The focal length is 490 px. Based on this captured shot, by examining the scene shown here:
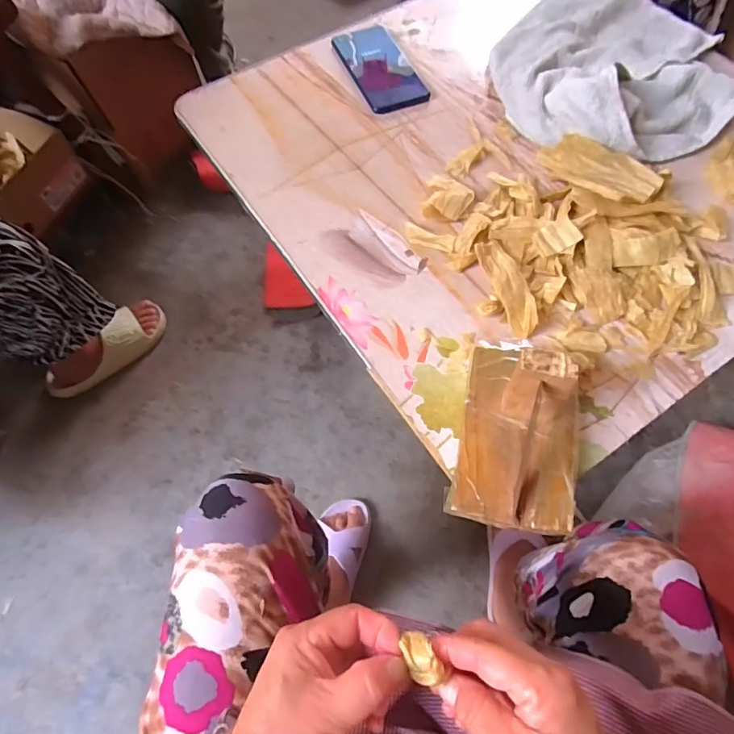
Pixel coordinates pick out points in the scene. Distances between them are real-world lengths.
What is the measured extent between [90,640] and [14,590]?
0.149m

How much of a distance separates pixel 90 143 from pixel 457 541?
3.378ft

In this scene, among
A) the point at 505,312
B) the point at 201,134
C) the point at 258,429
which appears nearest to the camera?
the point at 505,312

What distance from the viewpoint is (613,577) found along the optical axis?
378 millimetres

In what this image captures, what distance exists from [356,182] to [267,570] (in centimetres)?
38.4

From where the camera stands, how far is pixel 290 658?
0.271 metres

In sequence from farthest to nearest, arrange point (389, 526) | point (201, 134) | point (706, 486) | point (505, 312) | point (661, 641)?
point (389, 526), point (706, 486), point (201, 134), point (505, 312), point (661, 641)

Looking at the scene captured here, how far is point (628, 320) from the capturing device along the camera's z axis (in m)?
0.442

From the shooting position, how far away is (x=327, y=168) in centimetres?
52.6

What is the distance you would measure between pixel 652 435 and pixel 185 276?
37.77 inches

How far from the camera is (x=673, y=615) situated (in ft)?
1.152

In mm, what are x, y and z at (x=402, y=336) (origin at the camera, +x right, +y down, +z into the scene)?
(32, -27, 440)

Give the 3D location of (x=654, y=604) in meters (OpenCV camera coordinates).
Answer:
(0.208, 0.172, 0.356)

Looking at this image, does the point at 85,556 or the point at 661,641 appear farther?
the point at 85,556

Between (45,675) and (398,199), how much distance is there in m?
0.843

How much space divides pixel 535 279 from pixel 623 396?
12.7 centimetres

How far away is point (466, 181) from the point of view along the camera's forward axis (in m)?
0.515

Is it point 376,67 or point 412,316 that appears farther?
point 376,67

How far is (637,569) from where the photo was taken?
1.223 ft

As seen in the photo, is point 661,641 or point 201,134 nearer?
point 661,641

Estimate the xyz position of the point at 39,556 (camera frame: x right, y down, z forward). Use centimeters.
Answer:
(-54.2, 31.3, 81.5)

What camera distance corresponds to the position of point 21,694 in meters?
0.730

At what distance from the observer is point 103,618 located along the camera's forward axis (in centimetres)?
79.4
